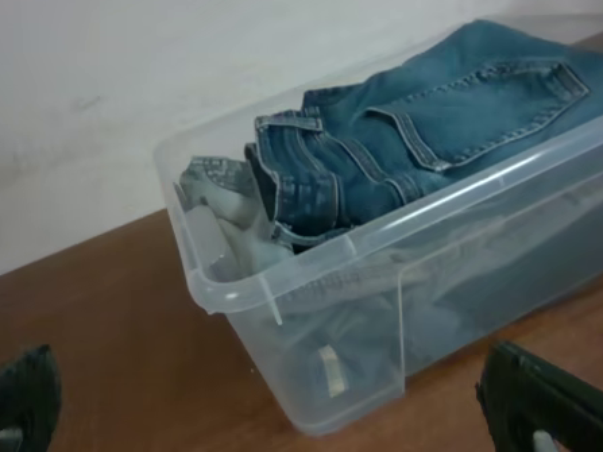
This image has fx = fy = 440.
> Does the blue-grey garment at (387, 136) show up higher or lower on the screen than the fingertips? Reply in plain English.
In the photo, the blue-grey garment at (387, 136) appears higher than the fingertips.
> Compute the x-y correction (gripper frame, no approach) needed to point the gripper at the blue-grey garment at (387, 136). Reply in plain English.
You'd move 8.7 cm to the right and 2.5 cm down.
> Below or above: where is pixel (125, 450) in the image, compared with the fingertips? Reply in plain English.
In the image, pixel (125, 450) is below the fingertips.
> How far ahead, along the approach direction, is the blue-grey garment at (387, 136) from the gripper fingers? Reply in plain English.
Something like 25.5 cm.
